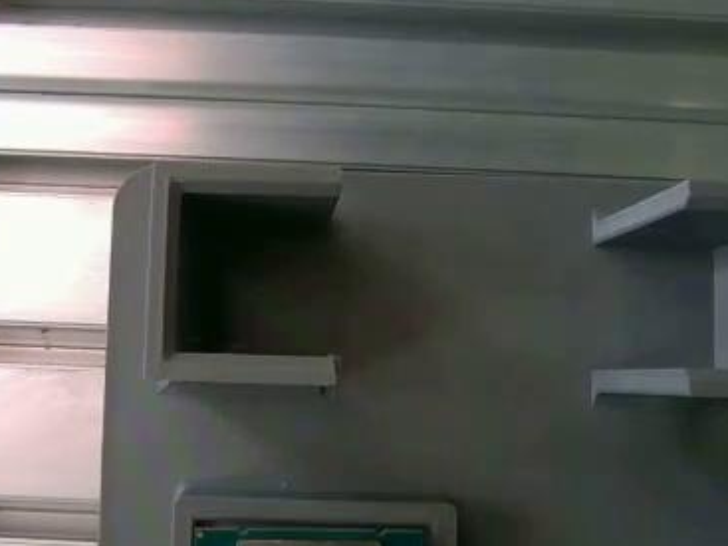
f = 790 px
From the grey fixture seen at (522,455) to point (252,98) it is 0.10 metres.
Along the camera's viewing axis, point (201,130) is 0.18 metres out.
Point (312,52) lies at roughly 0.19 metres from the camera.
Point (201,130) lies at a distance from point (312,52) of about 0.03 metres.
